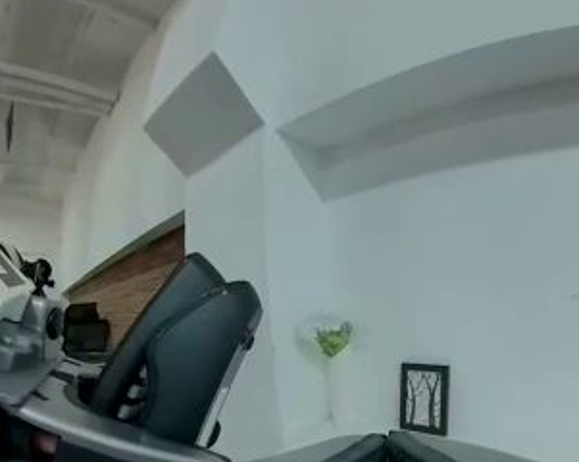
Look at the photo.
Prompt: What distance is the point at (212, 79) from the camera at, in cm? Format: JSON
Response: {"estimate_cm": 68}

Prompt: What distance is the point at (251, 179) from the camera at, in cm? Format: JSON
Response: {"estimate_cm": 71}

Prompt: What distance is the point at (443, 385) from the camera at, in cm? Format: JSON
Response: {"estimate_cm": 47}

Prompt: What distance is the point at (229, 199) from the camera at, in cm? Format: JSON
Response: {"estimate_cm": 76}

